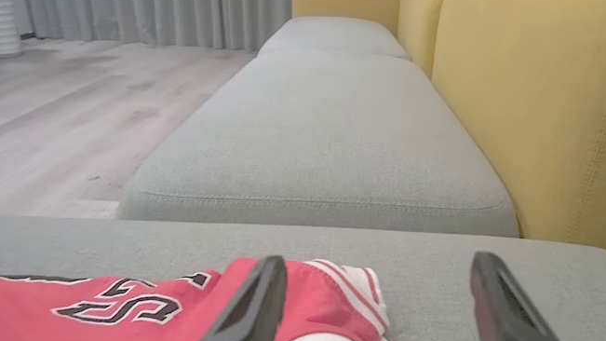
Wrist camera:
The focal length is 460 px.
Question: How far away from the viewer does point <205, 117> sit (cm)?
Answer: ~83.3 centimetres

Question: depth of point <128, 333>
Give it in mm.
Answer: ~243 millimetres

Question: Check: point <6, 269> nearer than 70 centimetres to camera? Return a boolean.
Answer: true

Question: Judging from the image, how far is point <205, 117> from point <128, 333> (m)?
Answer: ~0.619 metres

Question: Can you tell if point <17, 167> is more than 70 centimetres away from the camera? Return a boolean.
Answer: true

